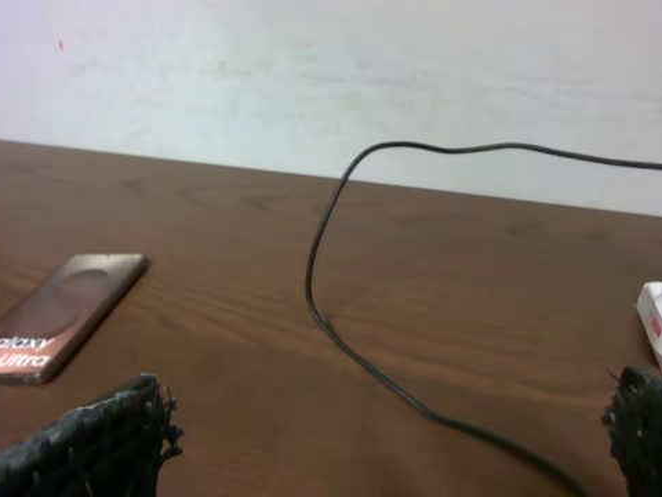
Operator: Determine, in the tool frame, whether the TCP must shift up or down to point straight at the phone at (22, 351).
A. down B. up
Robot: A. down
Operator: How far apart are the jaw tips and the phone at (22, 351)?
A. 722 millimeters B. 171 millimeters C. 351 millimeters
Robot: C. 351 millimeters
